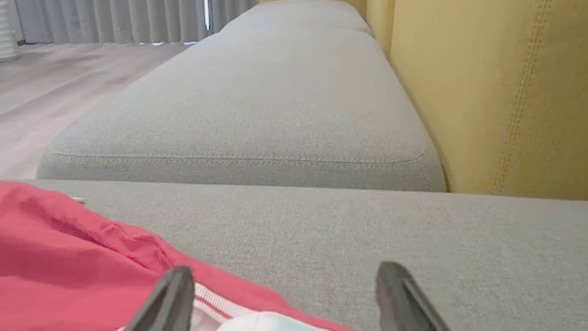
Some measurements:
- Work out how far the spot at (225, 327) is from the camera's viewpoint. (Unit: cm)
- about 15.5 cm
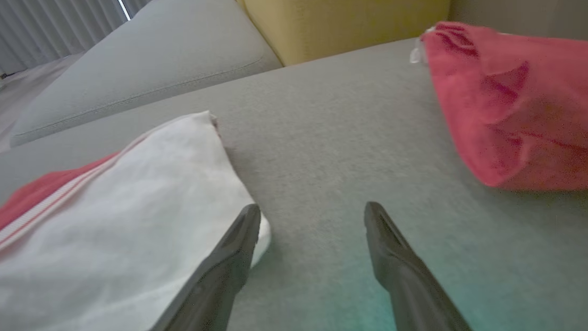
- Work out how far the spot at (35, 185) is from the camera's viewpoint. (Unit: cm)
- about 14.9 cm
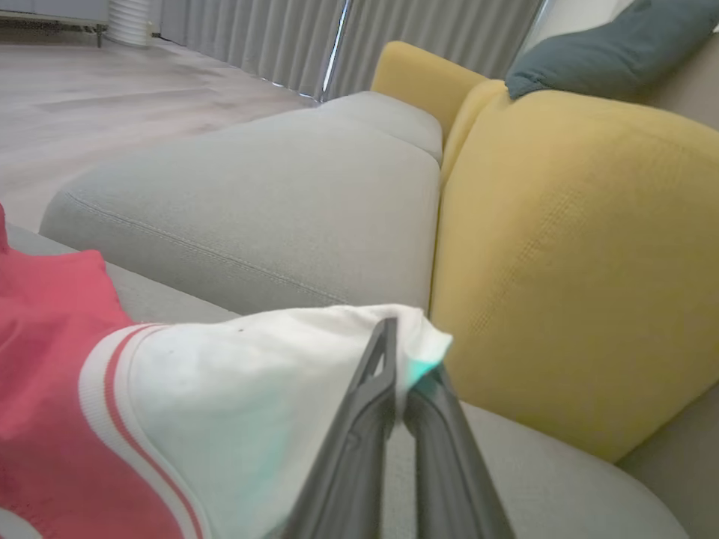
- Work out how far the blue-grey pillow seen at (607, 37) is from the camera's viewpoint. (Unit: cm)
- about 78.9 cm
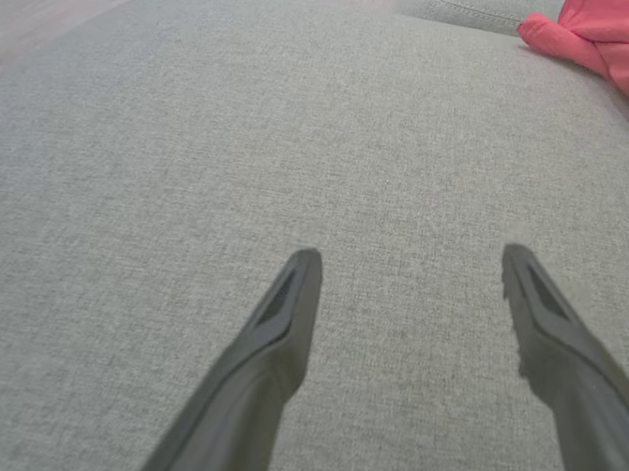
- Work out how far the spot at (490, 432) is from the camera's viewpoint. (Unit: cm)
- about 14.4 cm
